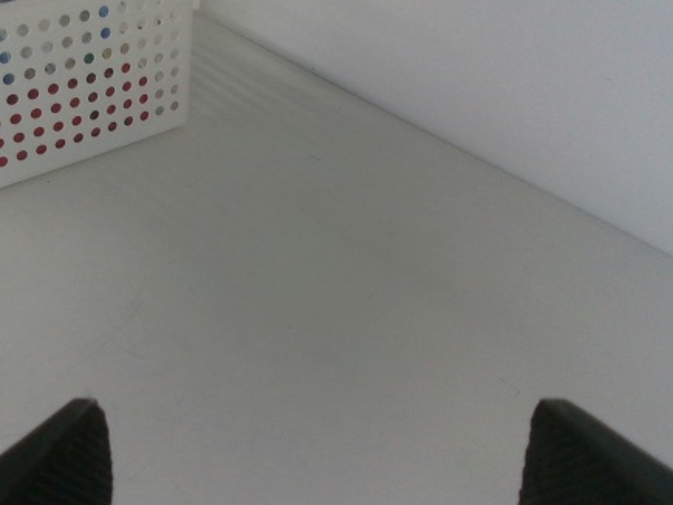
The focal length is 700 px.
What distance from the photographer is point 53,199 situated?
0.531 metres

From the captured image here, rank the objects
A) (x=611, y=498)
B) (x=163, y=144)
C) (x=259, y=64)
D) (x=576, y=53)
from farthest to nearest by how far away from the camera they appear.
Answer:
(x=259, y=64)
(x=163, y=144)
(x=576, y=53)
(x=611, y=498)

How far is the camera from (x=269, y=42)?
2.594 feet

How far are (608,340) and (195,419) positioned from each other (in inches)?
10.81

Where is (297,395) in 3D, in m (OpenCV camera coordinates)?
(-0.023, 0.085, 0.414)

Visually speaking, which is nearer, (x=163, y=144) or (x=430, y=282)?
(x=430, y=282)

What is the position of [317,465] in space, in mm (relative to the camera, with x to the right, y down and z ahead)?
(-10, 115, 380)

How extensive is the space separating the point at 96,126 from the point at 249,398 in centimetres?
28.1

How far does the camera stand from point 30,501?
8.4 centimetres

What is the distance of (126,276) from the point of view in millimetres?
475

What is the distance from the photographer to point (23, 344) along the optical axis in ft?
1.374

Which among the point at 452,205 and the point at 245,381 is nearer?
the point at 245,381

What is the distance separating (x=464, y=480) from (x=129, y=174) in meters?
0.355

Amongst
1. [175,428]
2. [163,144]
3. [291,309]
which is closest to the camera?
[175,428]

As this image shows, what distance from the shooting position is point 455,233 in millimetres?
550

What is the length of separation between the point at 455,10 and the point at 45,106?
0.346 metres

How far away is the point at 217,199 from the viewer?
55.4 cm

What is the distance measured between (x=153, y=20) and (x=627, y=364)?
1.383ft

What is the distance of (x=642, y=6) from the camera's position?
0.507 metres

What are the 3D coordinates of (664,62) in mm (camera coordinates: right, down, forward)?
(229, -133, 513)

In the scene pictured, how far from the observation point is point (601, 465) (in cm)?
9.5

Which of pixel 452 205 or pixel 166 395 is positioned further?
pixel 452 205

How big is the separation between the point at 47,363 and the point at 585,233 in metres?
0.407
